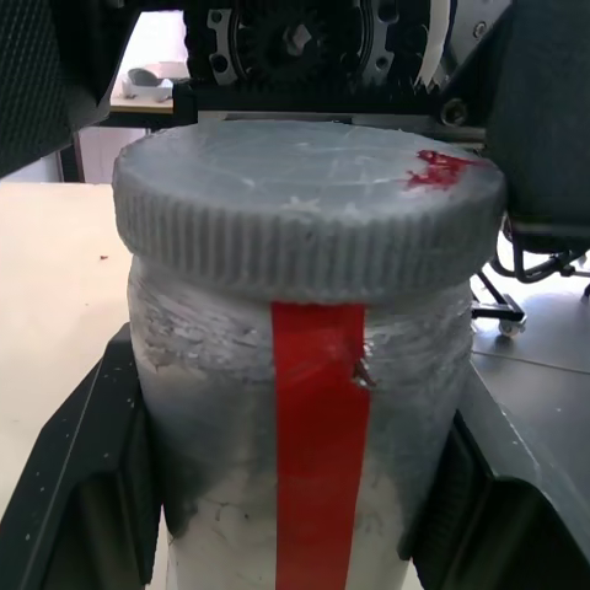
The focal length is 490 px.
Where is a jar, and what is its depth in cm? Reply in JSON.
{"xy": [333, 314], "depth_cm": 5.4}
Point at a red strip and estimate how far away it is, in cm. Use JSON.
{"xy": [317, 338], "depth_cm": 5.4}
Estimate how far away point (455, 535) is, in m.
0.06
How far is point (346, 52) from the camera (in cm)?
10.5
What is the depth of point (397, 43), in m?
0.10
